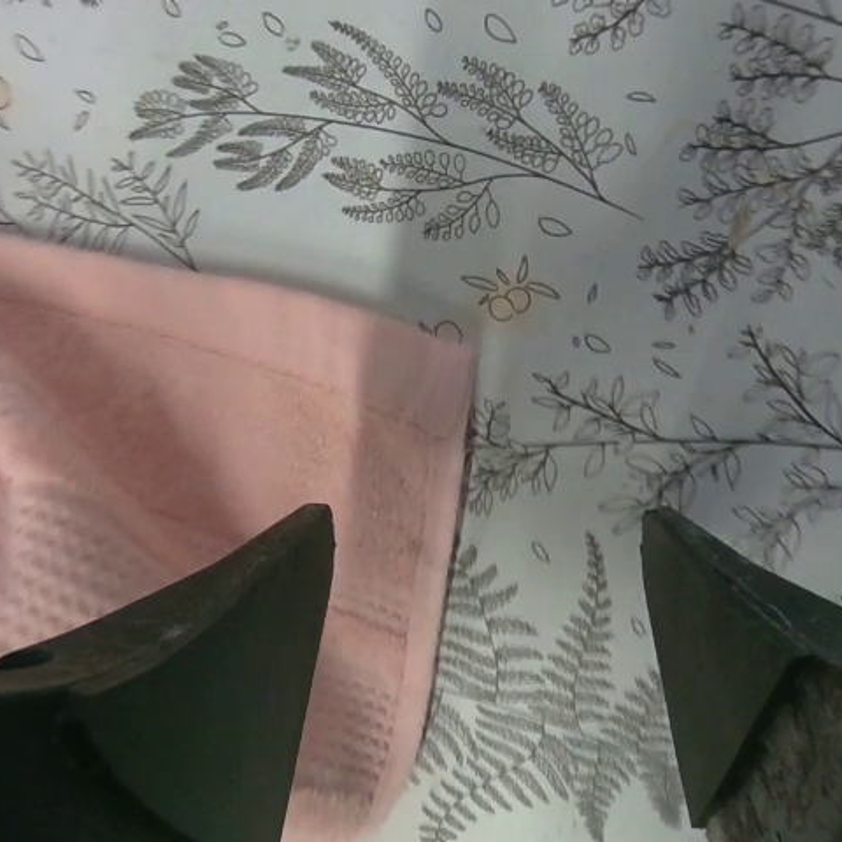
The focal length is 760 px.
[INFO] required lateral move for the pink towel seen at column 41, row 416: left
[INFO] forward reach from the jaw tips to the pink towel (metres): 0.018
